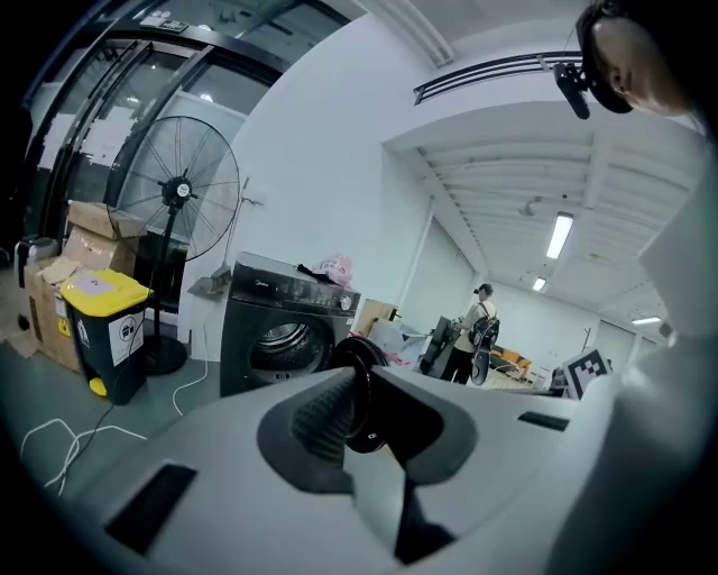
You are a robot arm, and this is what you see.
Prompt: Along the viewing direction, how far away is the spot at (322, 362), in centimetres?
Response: 85.5

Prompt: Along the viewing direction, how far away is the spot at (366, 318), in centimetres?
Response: 200.7

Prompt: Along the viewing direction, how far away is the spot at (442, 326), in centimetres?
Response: 272.6

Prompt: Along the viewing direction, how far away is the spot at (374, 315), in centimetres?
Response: 207.6

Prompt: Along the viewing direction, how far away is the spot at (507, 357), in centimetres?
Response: 392.5

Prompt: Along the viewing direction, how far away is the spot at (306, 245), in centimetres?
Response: 137.7

